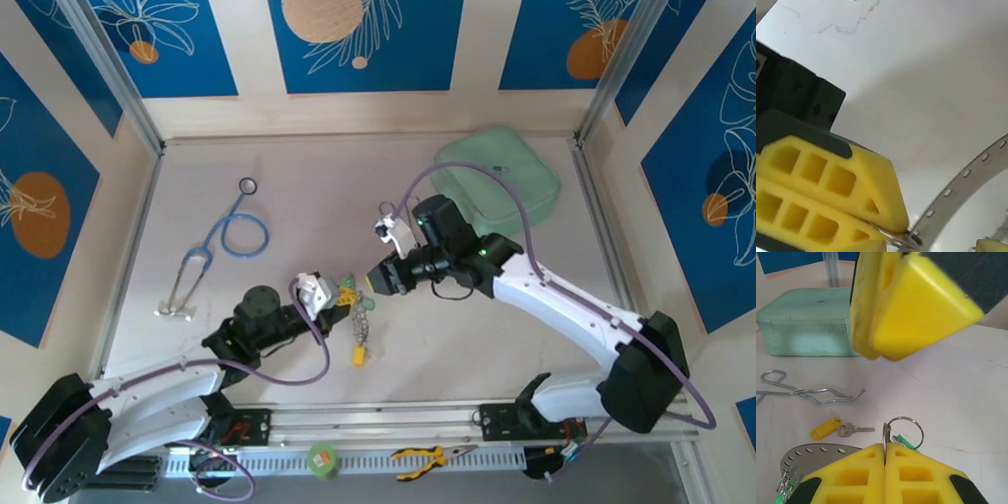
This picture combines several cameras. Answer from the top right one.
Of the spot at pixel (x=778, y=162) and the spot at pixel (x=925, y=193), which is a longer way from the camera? The spot at pixel (x=925, y=193).
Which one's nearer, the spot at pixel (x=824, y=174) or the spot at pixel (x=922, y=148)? The spot at pixel (x=824, y=174).
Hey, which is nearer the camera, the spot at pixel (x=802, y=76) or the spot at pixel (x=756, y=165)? The spot at pixel (x=756, y=165).
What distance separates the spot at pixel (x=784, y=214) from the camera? 13.6 cm.
